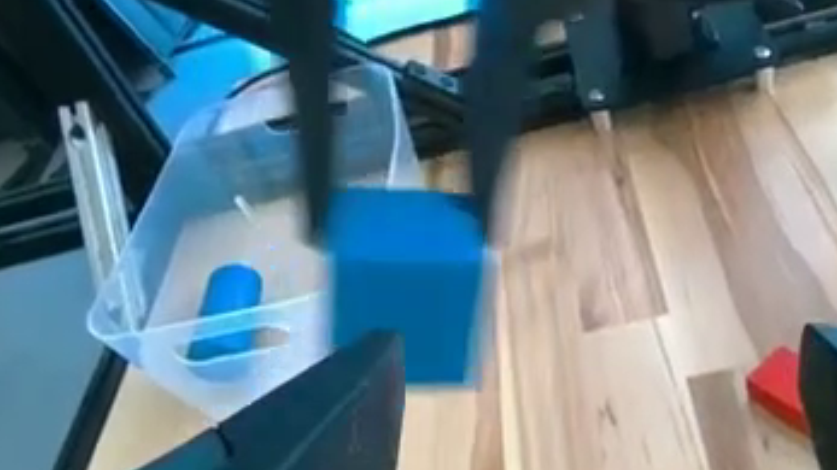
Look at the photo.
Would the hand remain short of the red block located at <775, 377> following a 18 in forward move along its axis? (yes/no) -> No
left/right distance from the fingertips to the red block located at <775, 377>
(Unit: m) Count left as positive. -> -0.090
